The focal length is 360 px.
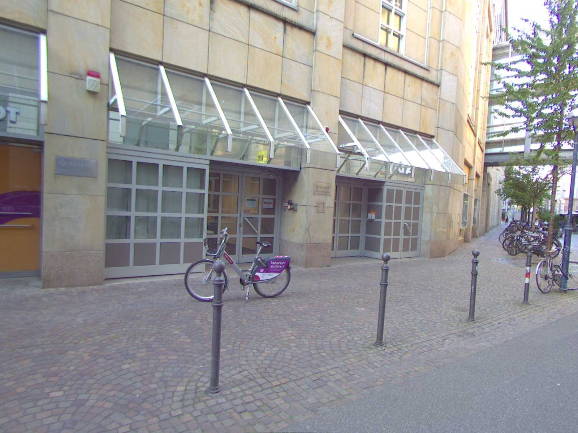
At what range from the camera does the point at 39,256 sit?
18.2 ft

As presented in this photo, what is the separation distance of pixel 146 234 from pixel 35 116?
2.91 m

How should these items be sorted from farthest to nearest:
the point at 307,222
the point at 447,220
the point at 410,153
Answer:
the point at 447,220
the point at 410,153
the point at 307,222

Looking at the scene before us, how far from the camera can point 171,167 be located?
7.14 m

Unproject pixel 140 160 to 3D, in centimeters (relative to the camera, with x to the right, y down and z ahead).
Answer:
(-283, -102, 682)

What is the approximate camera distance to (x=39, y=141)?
5762 mm

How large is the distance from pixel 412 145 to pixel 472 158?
9950 mm

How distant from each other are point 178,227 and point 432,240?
8.51 meters

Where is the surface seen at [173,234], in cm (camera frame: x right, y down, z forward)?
(-237, 35, 733)

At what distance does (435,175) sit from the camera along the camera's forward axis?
1172 centimetres

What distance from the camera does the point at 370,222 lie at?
11.1 meters

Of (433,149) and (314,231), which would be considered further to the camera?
(433,149)

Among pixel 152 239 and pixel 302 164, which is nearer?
pixel 152 239

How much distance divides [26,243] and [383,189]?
8834 mm

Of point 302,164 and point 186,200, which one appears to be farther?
point 302,164

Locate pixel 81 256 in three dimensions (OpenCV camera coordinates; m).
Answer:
(-3.43, 0.64, 5.89)

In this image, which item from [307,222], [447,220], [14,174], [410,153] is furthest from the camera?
[447,220]

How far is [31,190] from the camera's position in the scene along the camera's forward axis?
6.34 meters

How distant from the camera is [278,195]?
946 cm

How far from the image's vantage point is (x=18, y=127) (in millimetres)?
5622

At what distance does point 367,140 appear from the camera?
10.0 m

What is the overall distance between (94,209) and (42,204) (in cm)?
72

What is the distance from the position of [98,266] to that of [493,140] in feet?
83.6
